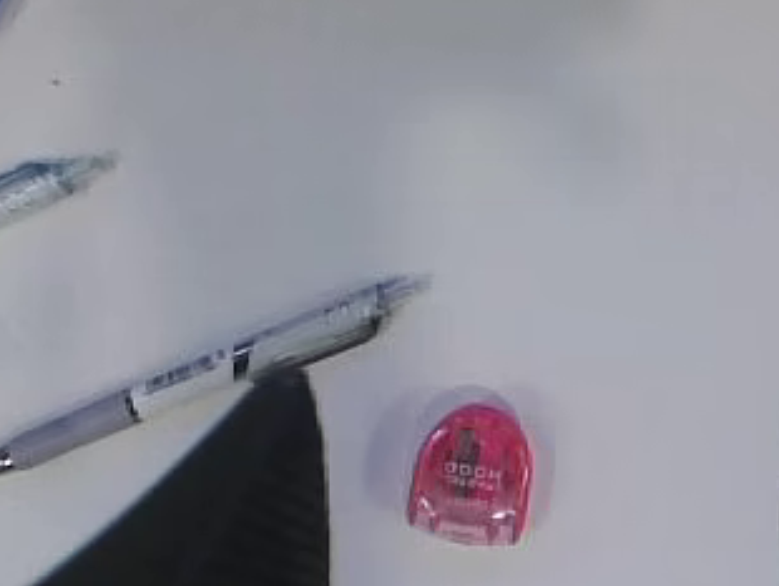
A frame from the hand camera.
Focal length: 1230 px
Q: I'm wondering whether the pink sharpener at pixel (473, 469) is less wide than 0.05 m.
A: Yes.
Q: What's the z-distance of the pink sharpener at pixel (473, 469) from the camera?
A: Roughly 0.378 m.
